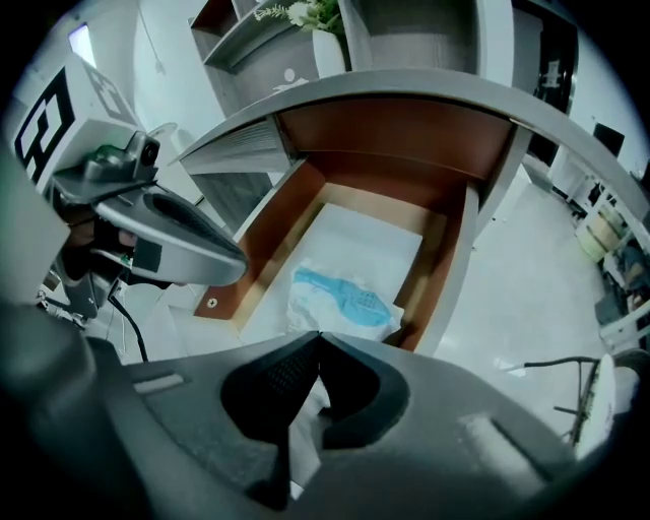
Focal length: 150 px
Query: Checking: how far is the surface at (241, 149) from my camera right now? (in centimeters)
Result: 18.9 cm
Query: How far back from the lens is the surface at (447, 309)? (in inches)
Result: 2.8 in
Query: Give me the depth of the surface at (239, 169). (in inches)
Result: 9.3 in
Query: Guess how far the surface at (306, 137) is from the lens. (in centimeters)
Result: 13.7 cm
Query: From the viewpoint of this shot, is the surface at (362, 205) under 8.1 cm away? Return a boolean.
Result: False
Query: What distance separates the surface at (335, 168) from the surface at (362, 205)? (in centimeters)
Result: 5.8 cm
